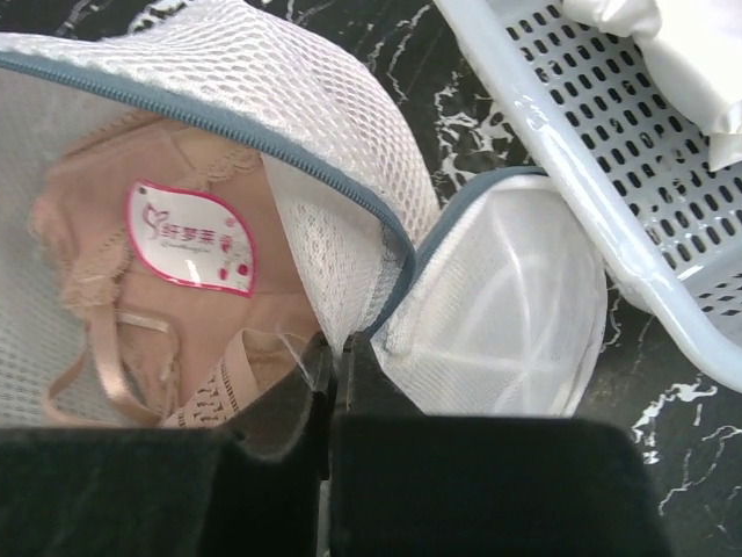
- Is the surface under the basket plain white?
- No, it is black with white marble-like veins.
- I'd like to know the distance between the pink-edged label at (193, 238) and the white perforated plastic basket at (616, 197). [millimeters] A rough figure will do. Return JSON.
- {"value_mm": 153}
- Can you estimate how wide the pink-edged label at (193, 238) actually is (millimeters)? A rough figure will do. Return JSON.
- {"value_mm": 34}
- Work out how long the pink-edged label at (193, 238) is. [millimeters] A rough figure will do. Return JSON.
- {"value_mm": 48}
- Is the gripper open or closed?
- Closed, pinching some fabric
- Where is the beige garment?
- The beige garment is inside the white mesh bag.
